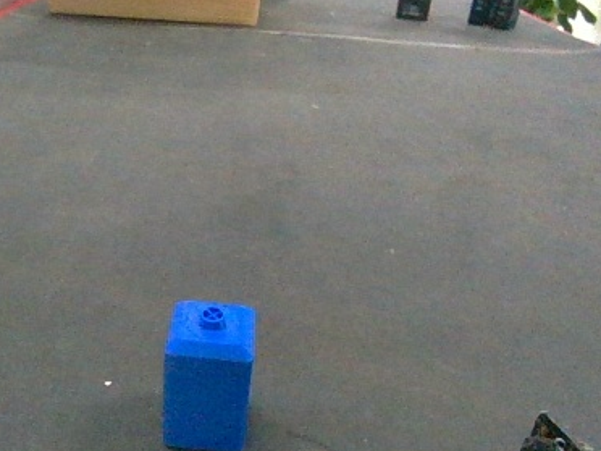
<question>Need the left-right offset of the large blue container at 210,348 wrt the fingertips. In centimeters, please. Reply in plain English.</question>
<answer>That's 0.4 cm to the left.</answer>
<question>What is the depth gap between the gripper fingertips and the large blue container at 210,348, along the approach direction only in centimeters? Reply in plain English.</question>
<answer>About 18.3 cm.</answer>
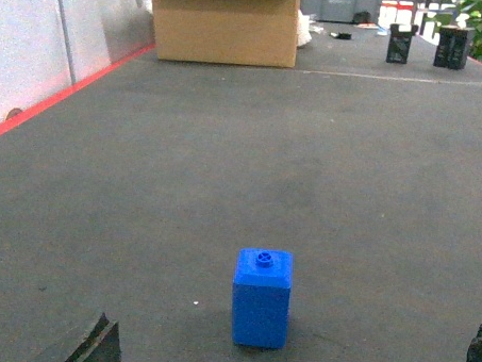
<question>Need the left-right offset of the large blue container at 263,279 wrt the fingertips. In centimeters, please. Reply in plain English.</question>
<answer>That's 0.6 cm to the left.</answer>
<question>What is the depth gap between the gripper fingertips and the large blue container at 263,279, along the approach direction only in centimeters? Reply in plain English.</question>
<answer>About 18.4 cm.</answer>
